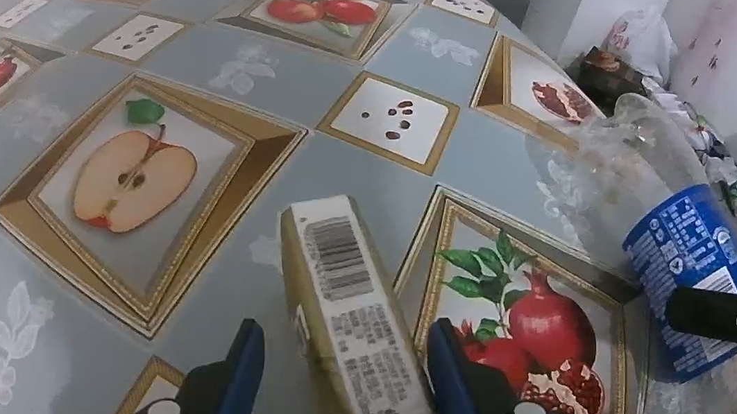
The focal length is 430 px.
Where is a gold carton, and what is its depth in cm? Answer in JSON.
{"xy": [351, 328], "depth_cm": 11.1}
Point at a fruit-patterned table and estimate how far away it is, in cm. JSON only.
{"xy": [216, 96], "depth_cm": 24.0}
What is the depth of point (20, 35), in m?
0.284
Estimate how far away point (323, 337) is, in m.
0.110
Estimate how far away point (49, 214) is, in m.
0.181
